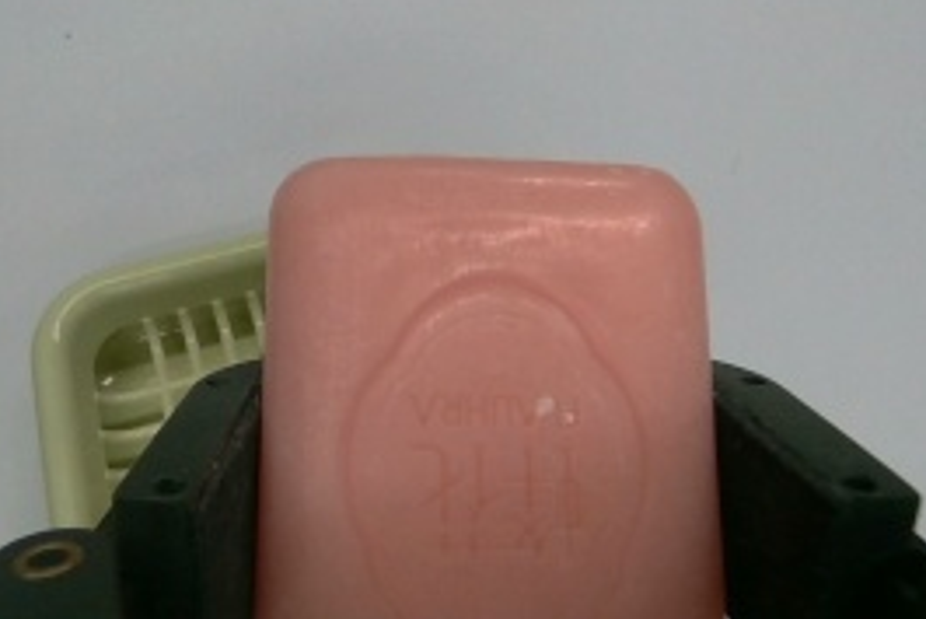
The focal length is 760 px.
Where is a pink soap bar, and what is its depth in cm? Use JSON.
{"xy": [487, 613], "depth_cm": 7.7}
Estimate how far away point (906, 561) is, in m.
0.069
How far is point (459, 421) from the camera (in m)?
0.080
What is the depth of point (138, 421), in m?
0.184
